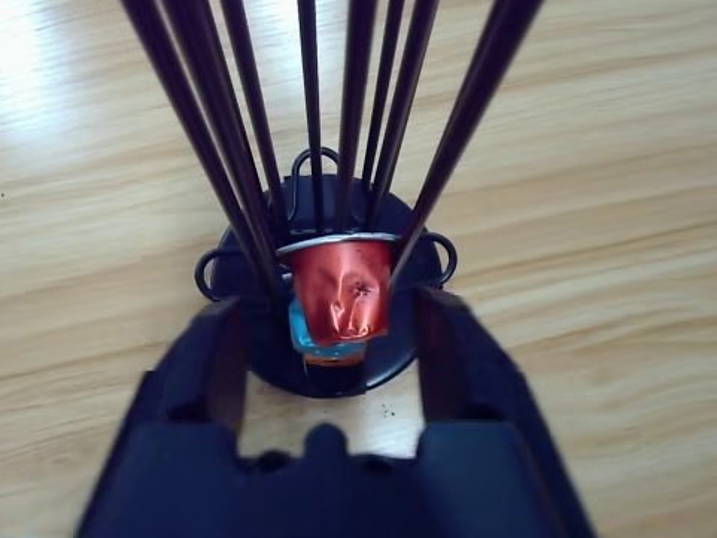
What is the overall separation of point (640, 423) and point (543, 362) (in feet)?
0.17

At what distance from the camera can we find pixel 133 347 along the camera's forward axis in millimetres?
200

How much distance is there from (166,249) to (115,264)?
0.03m

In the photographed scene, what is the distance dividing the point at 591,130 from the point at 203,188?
0.686 ft

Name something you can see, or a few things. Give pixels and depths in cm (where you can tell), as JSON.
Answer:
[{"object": "red capsule", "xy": [342, 285], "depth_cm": 11.0}, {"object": "black wire capsule rack", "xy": [240, 227]}]

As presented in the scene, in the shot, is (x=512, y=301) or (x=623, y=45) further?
(x=623, y=45)

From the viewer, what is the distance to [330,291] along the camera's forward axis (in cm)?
11.1

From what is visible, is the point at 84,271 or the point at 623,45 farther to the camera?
the point at 623,45

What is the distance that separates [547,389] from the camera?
0.21 meters

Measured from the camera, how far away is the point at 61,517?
17.3 cm

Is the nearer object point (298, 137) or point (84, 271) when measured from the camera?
point (84, 271)

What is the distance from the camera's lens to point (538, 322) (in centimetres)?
22.1

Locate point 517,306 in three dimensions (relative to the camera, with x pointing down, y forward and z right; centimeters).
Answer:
(1.9, 22.3, 7.8)

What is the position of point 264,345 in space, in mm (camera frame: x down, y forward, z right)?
(35, 198, -43)

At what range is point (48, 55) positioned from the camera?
0.809ft

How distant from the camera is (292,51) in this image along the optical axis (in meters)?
0.26

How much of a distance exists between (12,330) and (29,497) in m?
0.08

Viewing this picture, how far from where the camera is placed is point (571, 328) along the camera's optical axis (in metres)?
0.22
